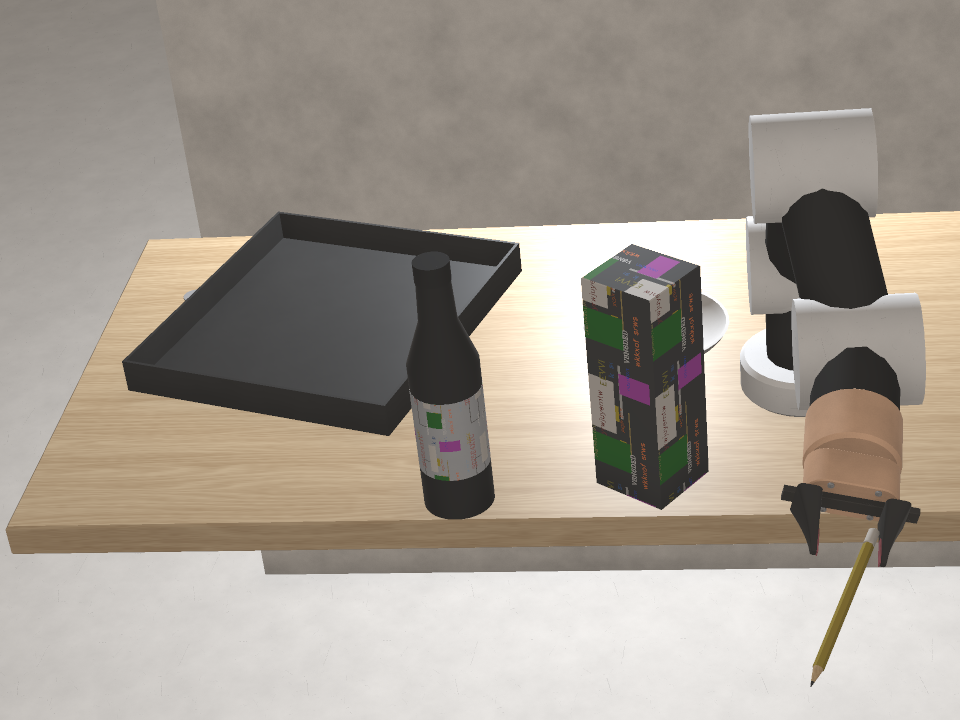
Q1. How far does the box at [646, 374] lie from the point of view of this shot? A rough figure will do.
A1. 5 ft

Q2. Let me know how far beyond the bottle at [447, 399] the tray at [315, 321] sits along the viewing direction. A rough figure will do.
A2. 1 ft

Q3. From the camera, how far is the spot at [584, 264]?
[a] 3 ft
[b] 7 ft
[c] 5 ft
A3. b

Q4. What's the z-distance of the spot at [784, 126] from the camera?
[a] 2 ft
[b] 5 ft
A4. b

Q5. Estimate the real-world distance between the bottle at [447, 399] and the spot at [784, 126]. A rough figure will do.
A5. 1 ft

